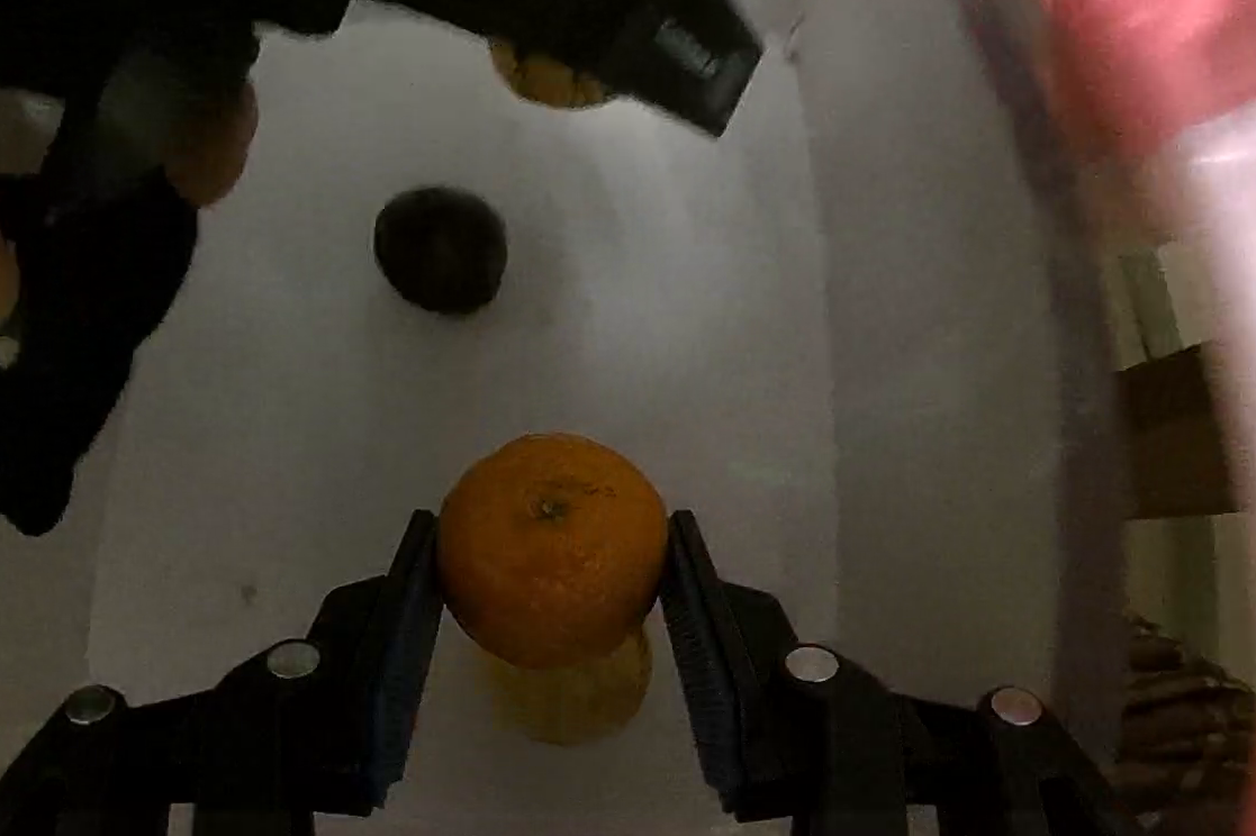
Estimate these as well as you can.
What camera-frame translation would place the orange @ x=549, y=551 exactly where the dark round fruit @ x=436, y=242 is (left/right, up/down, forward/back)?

Left 34 mm, then up 65 mm, then forward 107 mm

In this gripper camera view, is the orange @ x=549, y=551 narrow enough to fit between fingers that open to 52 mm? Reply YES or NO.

YES

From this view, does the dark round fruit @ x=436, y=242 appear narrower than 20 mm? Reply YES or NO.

NO

